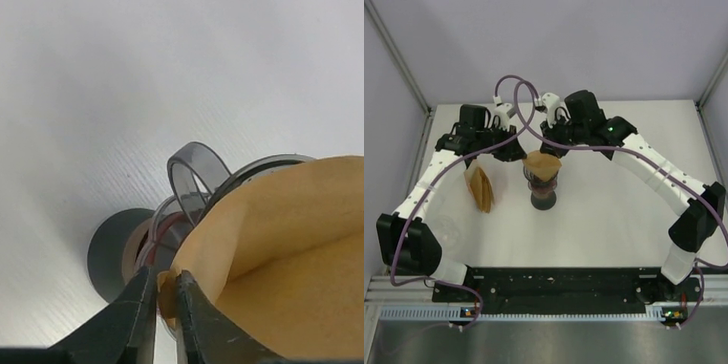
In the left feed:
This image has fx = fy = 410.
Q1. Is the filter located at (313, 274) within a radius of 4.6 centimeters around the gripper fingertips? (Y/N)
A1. N

